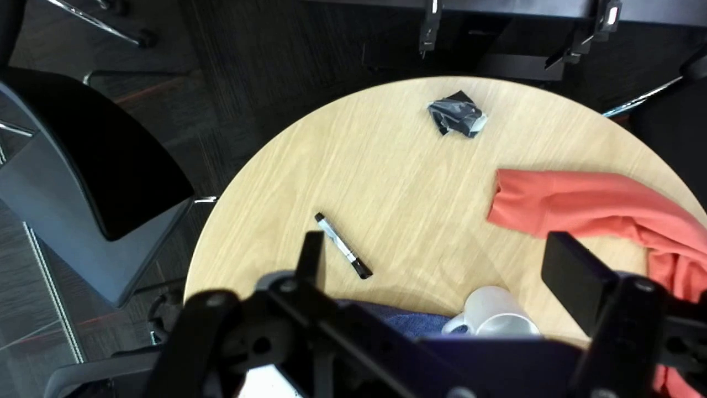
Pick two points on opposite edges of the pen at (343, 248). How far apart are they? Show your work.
True size ≈ 13.6 cm
Endpoints: (315, 215), (368, 277)
Apparent size = √((368 - 315)² + (277 - 215)²) = 82 px
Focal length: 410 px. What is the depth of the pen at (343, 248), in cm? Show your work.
Distance = focal length · true size / apparent size = 410 · 13.6 / 82 = 68.0 cm
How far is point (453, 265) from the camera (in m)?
0.67
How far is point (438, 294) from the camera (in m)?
0.67
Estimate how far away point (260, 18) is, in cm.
131.4
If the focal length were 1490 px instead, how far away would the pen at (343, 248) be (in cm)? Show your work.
Distance = focal length · true size / apparent size = 1490 · 13.6 / 82 = 247.1 cm
